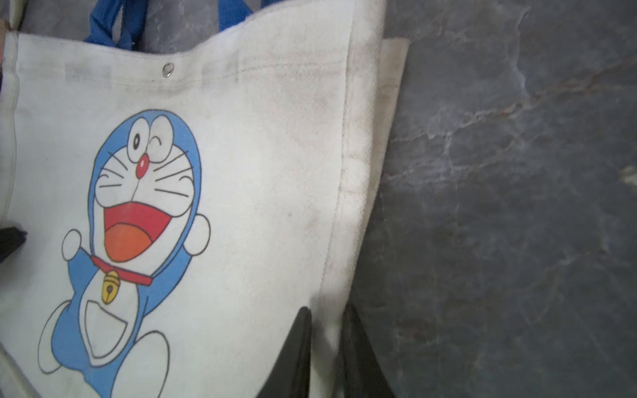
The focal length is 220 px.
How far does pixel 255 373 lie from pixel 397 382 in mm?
65

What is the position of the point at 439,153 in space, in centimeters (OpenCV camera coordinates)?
(5.3, -1.7, 10.3)

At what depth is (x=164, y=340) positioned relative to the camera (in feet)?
0.413

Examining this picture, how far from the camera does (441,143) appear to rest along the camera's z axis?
0.103m

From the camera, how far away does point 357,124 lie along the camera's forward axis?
101mm

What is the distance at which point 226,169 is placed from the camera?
12.3 cm

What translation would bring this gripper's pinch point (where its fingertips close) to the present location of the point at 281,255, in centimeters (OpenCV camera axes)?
(-2.1, -2.3, 1.3)

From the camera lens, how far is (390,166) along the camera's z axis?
10.8cm

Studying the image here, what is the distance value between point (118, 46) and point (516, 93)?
0.280 m

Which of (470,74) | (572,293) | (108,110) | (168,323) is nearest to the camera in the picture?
(572,293)

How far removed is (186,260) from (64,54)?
0.671ft

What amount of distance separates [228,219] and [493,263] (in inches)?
4.89

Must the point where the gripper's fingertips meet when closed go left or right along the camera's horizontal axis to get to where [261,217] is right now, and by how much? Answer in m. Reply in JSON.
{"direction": "left", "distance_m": 0.031}

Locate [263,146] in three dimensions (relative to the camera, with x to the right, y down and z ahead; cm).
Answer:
(-3.0, -2.2, 11.4)

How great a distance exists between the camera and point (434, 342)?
9.5 cm

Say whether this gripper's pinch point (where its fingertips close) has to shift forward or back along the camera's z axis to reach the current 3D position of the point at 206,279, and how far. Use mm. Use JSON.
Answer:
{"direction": "forward", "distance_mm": 25}

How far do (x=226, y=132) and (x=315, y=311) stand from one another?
9.9cm

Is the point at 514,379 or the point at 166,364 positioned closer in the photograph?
the point at 514,379

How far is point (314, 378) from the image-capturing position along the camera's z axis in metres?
0.062

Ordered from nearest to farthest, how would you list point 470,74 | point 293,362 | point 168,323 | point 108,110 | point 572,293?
1. point 293,362
2. point 572,293
3. point 470,74
4. point 168,323
5. point 108,110

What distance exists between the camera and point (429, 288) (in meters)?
0.098

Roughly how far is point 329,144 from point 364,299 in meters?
0.070

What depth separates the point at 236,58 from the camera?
123 mm

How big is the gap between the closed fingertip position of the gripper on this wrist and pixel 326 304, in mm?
6

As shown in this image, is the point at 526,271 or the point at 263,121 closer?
the point at 526,271

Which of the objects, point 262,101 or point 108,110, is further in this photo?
point 108,110

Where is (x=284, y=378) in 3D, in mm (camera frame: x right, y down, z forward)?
(-10, 45, 58)
